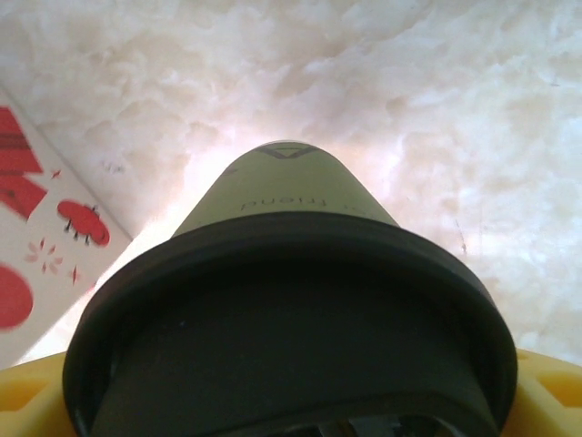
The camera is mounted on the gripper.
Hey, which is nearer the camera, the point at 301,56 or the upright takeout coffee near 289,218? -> The upright takeout coffee near 289,218.
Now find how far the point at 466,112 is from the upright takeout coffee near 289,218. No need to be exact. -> About 20 centimeters.
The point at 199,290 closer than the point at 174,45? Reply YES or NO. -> YES
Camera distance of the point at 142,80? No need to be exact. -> Estimated at 22 centimeters.
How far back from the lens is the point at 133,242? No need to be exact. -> It's roughly 26 centimeters from the lens.
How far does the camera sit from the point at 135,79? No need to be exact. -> Around 22 centimeters.
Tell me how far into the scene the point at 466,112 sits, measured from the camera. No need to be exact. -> 22 centimeters or so.
